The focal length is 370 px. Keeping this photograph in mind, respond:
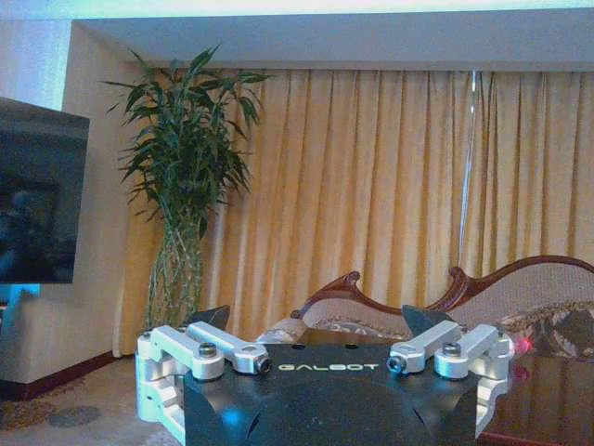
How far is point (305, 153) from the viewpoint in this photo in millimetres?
2729

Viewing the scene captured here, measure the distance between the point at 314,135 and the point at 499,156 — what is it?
1.31 metres

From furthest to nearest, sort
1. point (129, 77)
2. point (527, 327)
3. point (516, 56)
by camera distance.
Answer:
1. point (129, 77)
2. point (516, 56)
3. point (527, 327)

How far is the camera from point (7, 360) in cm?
212.5

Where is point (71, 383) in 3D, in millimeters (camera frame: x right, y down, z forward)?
(-1482, 1014, 2367)

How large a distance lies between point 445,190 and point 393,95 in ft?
2.58

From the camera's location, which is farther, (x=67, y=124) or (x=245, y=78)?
(x=245, y=78)

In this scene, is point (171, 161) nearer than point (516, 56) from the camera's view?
Yes

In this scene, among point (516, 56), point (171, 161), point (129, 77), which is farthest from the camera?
point (129, 77)

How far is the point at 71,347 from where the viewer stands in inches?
94.99

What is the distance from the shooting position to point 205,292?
2725mm

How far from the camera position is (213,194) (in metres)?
2.02

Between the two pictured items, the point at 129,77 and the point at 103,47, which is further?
the point at 129,77

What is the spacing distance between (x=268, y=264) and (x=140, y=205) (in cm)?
111.4

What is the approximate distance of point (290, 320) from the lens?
207.6 centimetres

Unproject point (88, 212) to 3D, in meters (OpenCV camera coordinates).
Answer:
(-1.438, -0.107, 2.485)

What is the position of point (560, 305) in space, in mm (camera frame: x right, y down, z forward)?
(1220, 360, 1693)

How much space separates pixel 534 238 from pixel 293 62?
6.797 feet

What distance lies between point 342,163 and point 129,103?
4.823 feet

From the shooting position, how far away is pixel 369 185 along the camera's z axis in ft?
8.63

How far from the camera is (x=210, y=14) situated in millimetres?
2054

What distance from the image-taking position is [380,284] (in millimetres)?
2580

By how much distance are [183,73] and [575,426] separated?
114.97 inches
